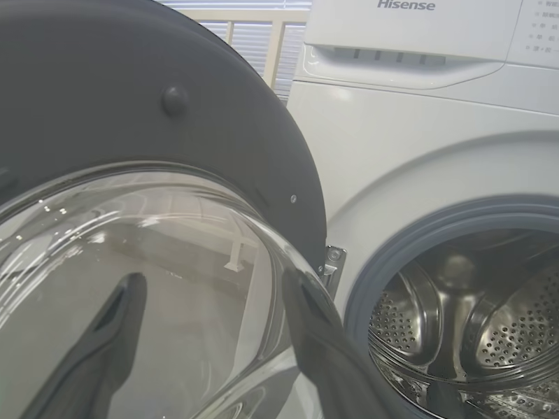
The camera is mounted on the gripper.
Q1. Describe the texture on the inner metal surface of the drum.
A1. The shiny metal is dotted with many small round holes.

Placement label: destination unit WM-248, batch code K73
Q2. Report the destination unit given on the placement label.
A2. The destination unit is WM-248.

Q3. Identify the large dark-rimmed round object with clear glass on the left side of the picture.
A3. It is the open door of a front-loading washing machine.

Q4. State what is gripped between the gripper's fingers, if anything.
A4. Nothing clearly gripped; fingers are apart

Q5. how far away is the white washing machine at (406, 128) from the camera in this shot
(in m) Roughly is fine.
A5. 0.37

